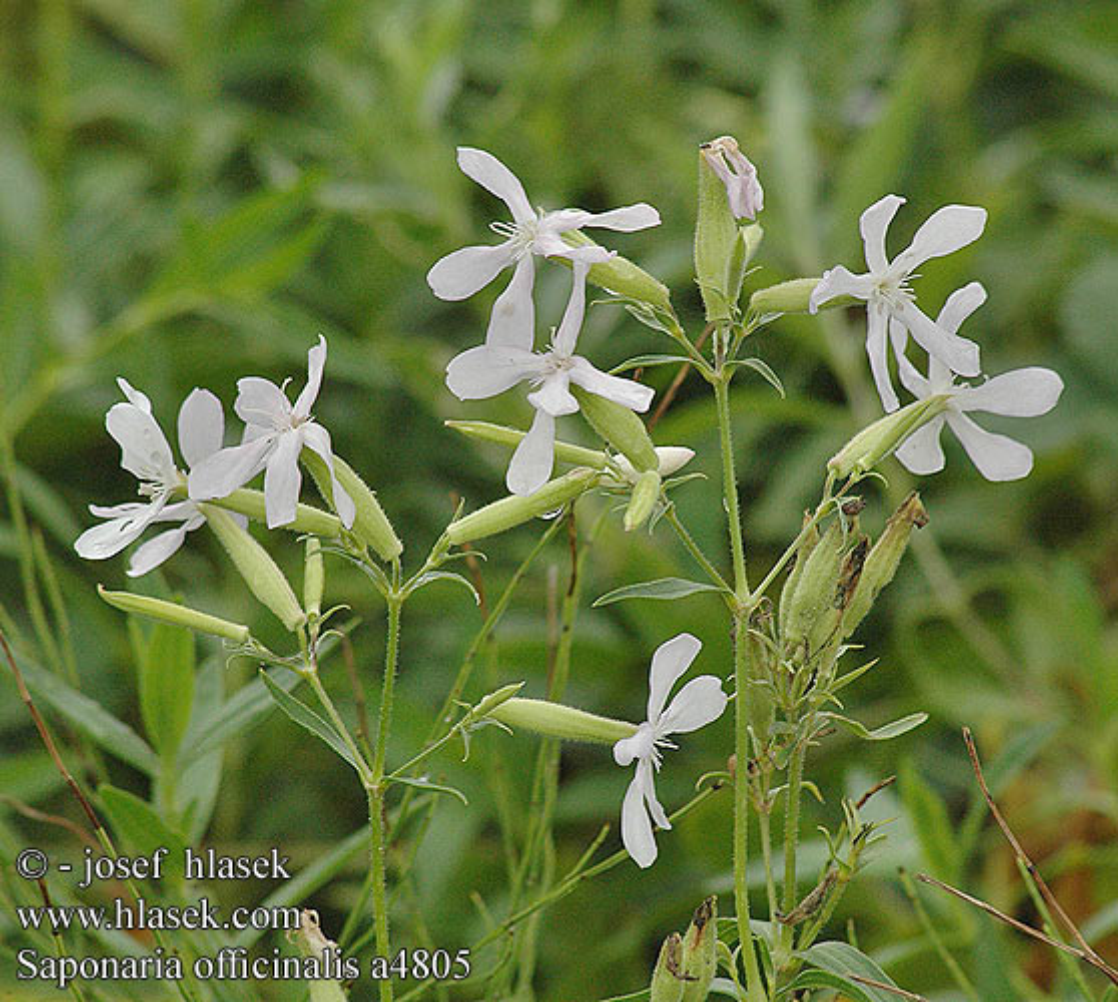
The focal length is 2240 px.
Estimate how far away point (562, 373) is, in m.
0.29
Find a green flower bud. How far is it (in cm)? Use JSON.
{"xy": [517, 437], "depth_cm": 29.8}
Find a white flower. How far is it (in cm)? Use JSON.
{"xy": [656, 734], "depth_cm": 29.3}
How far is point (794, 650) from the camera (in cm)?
30.1
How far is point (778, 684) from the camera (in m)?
0.30
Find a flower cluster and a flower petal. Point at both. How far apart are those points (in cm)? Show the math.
Flower cluster: at (519, 315), depth ≈ 28.6 cm
Flower petal: at (604, 219), depth ≈ 28.6 cm
Offset in the image plane ≈ 1.6 cm
Depth offset = 28.6 − 28.6 = 0.0 cm
Distance = √(offset in the image plane² + depth offset²) = √(1.6² + 0.0²) = 1.6 cm
